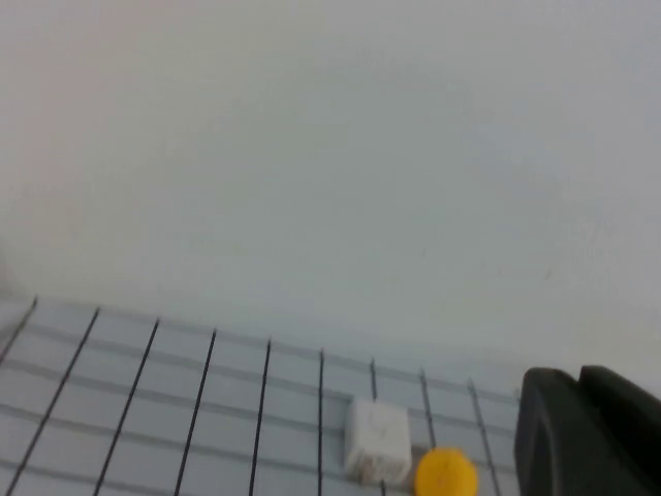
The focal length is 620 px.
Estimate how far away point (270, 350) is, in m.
0.539
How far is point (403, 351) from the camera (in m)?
0.576
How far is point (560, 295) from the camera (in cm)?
54.7
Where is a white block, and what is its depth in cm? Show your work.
Pixel: (377, 436)
Opposite edges: (345, 440), (410, 440)
Apparent size = 410 - 345 = 65 px
Real size ≈ 4.8 cm
Distance = focal length · real size / apparent size = 620 · 4.8 / 65 = 45.8 cm
